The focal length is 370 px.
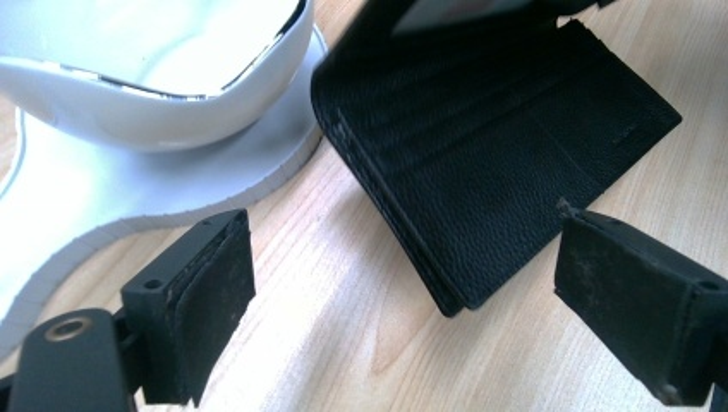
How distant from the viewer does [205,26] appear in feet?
0.706

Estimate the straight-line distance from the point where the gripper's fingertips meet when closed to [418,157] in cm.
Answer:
5.0

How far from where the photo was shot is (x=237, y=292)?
0.299 ft

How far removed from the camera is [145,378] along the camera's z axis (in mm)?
66

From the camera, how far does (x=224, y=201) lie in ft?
0.588

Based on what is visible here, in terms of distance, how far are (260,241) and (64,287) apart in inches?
3.59

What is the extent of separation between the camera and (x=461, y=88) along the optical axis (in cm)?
17.3

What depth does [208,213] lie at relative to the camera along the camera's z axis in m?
0.181

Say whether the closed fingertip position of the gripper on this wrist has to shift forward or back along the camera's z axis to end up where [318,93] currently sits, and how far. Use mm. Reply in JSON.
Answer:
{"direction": "forward", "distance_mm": 33}

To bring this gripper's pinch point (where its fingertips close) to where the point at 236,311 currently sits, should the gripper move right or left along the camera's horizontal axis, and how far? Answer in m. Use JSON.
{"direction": "left", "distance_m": 0.041}

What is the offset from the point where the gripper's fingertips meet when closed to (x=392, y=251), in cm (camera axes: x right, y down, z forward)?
(0.4, 1.5, 6.9)

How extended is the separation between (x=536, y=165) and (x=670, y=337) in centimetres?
11.8

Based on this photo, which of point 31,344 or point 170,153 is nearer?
point 31,344

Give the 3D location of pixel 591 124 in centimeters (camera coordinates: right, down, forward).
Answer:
(11.9, -4.3, 19.4)

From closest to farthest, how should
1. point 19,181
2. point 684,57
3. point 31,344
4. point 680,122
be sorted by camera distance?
point 31,344 → point 19,181 → point 680,122 → point 684,57

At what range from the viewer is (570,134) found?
188 millimetres

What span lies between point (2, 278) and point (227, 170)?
10.4 centimetres

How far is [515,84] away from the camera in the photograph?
187 millimetres

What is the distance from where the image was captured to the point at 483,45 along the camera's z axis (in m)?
0.181

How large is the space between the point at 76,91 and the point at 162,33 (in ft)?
0.371

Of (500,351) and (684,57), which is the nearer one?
(500,351)

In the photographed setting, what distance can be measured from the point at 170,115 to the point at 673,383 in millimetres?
156

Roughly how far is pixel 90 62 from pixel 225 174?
0.285 ft

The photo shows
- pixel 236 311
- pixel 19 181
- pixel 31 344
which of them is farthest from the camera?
pixel 19 181

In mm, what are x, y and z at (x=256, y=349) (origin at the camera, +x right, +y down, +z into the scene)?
(-47, 63, 162)

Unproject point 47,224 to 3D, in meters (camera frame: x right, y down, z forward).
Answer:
(-0.147, 0.008, 0.171)

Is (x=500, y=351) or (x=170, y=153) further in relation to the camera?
(x=170, y=153)
